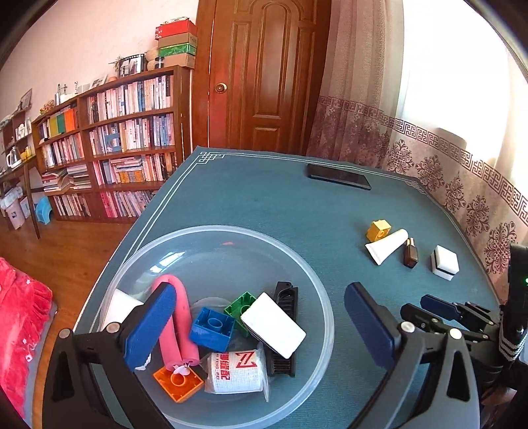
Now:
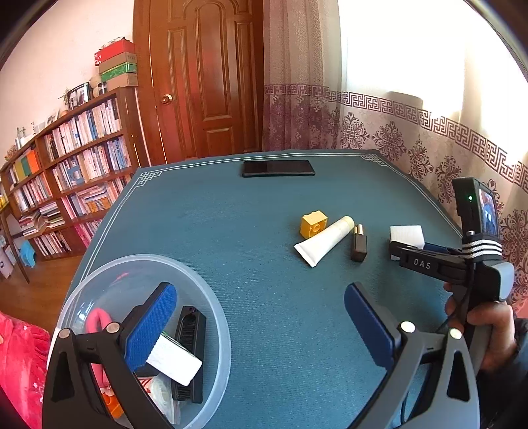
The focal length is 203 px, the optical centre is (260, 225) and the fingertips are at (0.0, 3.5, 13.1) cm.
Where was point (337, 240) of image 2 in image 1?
[396, 246]
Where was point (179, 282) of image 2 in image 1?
[275, 258]
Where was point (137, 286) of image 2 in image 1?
[216, 258]
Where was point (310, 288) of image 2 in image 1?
[377, 282]
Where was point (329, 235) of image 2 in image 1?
[390, 241]
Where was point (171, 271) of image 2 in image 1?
[267, 247]
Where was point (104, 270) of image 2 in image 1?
[181, 235]
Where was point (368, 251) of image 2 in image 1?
[418, 261]
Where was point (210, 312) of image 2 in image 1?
[308, 289]
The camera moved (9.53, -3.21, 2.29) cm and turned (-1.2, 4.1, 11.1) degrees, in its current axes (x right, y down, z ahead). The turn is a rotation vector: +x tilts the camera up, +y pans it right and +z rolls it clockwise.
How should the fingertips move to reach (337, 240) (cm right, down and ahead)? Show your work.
Match in image 1: (396, 246)
Lens distortion: too large to triangulate
Estimated depth ≈ 26.3 cm
Right of the camera ≈ 10.6 cm
Down from the camera ≈ 2.0 cm
From the fingertips = (right, down, depth) - fingertips = (10.6, 2.0, 26.3) - (0.0, 3.5, 13.1) = (10.6, -1.5, 13.2) cm
Would the fingertips close on that exact spot? no
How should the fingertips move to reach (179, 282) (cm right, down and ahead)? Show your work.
Match in image 1: (275, 258)
Lens distortion: too large to triangulate
Estimated depth ≈ 20.7 cm
Right of the camera ≈ -9.1 cm
Down from the camera ≈ 6.4 cm
From the fingertips = (right, down, depth) - fingertips = (-9.1, 6.4, 20.7) - (0.0, 3.5, 13.1) = (-9.1, 2.9, 7.6) cm
Would the fingertips close on that exact spot? no
